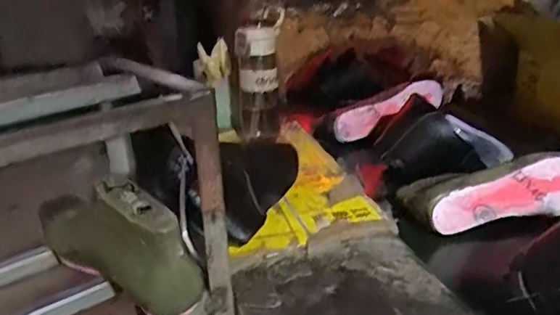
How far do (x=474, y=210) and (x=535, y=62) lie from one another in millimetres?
478

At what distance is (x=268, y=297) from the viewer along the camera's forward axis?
22.41 inches

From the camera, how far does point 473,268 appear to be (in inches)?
27.36

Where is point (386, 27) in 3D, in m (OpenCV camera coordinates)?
(0.212, -0.258, 1.062)

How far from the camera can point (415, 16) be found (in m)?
1.069

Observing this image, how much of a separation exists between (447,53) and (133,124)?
83.0cm

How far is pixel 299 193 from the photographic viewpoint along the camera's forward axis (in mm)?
775

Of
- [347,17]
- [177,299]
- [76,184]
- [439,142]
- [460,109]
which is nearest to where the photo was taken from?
[177,299]

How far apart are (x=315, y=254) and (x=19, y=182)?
367 millimetres

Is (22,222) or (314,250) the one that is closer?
(314,250)

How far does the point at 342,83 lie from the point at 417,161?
37.8 cm

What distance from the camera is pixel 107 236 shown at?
1.625ft

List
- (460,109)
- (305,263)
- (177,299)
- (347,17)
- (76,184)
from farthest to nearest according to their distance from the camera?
(460,109), (347,17), (76,184), (305,263), (177,299)

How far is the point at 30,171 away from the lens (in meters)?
0.629

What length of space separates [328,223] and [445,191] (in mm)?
161

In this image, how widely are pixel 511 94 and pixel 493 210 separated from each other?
471 millimetres

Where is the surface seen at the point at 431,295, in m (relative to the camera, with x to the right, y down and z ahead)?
(0.161, 0.146, 0.567)

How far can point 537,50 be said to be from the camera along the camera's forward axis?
103.2 centimetres

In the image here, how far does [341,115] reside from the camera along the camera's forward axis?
1025 millimetres

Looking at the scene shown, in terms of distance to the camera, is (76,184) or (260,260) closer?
(260,260)

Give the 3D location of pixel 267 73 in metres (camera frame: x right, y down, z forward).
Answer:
(-0.023, -0.149, 0.951)

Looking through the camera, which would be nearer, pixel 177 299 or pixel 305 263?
pixel 177 299

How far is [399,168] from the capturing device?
2.726 ft
